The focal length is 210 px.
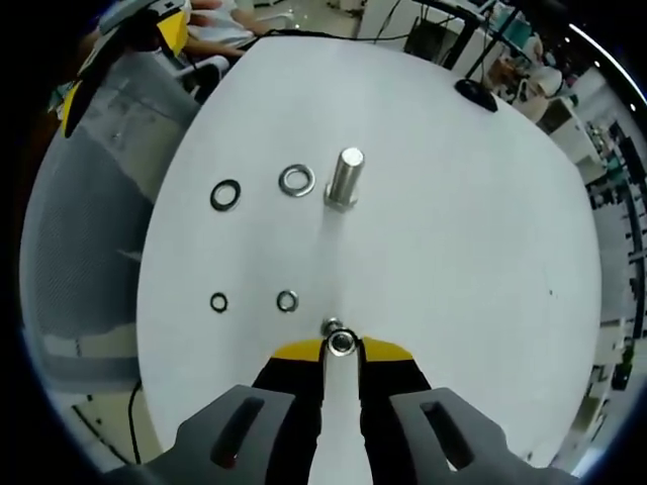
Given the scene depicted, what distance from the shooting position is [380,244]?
19.2cm

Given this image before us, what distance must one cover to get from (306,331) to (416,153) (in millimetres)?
224

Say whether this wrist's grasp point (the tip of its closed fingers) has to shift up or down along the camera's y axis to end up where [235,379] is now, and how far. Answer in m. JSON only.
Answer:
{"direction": "down", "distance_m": 0.058}

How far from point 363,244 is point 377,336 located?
3.32 inches

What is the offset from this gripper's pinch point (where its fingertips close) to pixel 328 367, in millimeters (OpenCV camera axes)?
(-6, 42, 38)

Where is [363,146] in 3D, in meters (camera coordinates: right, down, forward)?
(0.036, -0.110, 0.215)

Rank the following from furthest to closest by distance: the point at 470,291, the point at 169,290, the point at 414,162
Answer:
the point at 414,162, the point at 470,291, the point at 169,290

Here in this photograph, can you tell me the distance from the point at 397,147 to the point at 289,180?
129 millimetres

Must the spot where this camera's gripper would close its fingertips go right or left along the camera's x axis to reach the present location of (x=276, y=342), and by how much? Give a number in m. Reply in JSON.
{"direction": "left", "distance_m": 0.050}

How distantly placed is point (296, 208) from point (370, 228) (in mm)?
70

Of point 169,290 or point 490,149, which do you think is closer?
point 169,290

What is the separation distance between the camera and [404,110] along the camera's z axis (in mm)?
238

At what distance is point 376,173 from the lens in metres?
0.209

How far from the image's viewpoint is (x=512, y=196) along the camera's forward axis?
0.232m

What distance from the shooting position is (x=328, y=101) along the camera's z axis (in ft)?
0.746

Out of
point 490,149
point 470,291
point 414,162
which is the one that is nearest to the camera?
point 470,291

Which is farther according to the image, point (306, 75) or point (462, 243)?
point (306, 75)

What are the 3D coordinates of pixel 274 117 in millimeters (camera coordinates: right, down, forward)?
(-66, -152, 214)

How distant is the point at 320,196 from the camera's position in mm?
197

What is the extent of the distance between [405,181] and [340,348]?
176 millimetres

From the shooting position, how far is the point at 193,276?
0.169 metres

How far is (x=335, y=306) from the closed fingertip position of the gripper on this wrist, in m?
0.052

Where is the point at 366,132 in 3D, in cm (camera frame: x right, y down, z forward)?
(4.1, -13.1, 22.0)

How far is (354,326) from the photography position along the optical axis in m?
0.174

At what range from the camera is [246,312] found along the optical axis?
0.550ft

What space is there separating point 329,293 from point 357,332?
0.042 metres

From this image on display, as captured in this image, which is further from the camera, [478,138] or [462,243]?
[478,138]
